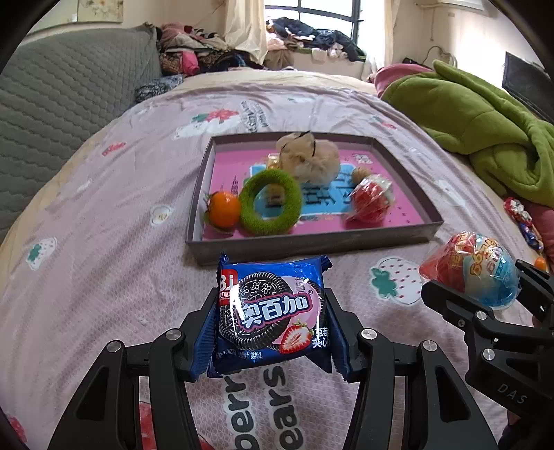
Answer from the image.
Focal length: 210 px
I want the one farther from the camera, the beige fluffy toy at (310, 159) or the shallow grey box at (312, 242).
the beige fluffy toy
Could you check which is nearer to the camera, the biscuit packet at (270, 312) or pixel (346, 231)?
the biscuit packet at (270, 312)
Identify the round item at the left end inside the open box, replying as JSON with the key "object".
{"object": "orange"}
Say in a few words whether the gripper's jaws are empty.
No, they aren't empty.
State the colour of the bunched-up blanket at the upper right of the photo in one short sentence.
The blanket is green.
